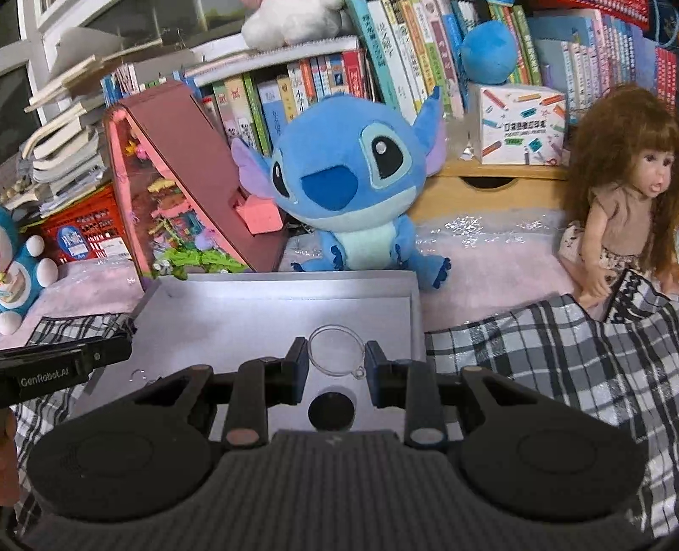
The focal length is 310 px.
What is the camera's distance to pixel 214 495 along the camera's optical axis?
0.127 ft

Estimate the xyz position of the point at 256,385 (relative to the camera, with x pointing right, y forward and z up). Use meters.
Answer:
(-0.021, 0.078, -0.030)

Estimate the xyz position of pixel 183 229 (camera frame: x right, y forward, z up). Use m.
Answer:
(-0.166, 0.319, 0.045)

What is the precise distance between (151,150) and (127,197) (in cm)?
7.0

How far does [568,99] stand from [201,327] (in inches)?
19.76

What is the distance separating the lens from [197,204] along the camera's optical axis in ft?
0.90

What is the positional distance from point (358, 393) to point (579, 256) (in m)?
0.27

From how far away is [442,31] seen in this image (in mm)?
287

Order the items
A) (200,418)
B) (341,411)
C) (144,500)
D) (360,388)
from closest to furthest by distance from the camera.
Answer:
1. (144,500)
2. (200,418)
3. (341,411)
4. (360,388)

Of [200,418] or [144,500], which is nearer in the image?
[144,500]

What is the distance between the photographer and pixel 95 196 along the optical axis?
0.36 m

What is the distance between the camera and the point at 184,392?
7.1 cm

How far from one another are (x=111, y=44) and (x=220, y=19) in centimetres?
23.0

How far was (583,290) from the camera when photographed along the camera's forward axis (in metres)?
0.25

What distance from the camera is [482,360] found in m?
0.23

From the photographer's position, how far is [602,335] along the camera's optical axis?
210 mm

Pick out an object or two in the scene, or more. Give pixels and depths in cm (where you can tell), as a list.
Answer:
- tray (276, 288): 31.5 cm
- doll (624, 199)
- clear round lid (335, 350)
- blue plush (352, 182): 23.9 cm
- black disc (331, 411): 21.4 cm

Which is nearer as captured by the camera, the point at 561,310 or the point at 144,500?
the point at 144,500
